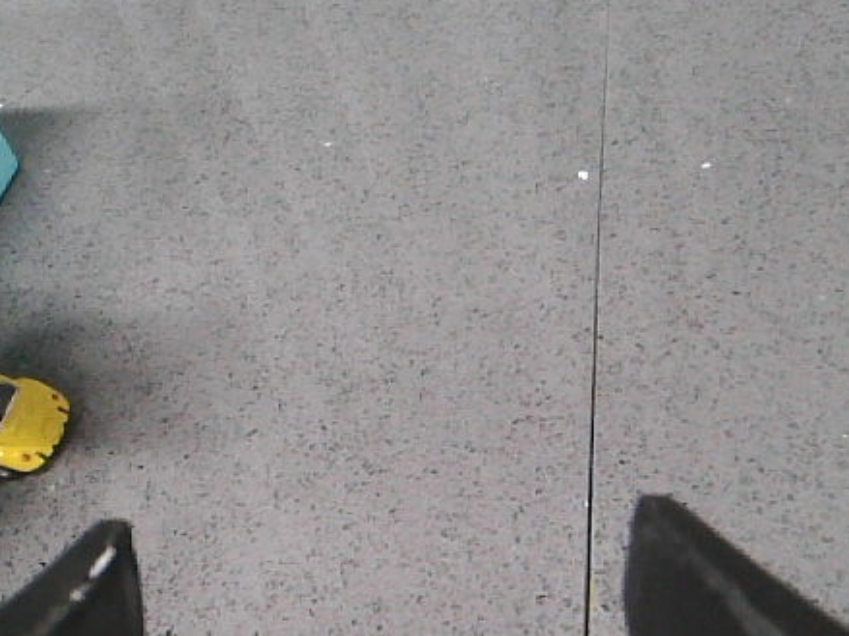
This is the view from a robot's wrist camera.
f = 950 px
Given the gripper's current pointing direction, how far ahead of the fingertips is the yellow beetle? Report lengths in cm. No need to be exact. Format: JSON
=> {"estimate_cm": 28}
what's the side-to-side gap from the fingers to the yellow beetle
Report lengths in cm. No need to be exact. Format: JSON Count left as positive.
=> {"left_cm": 17}
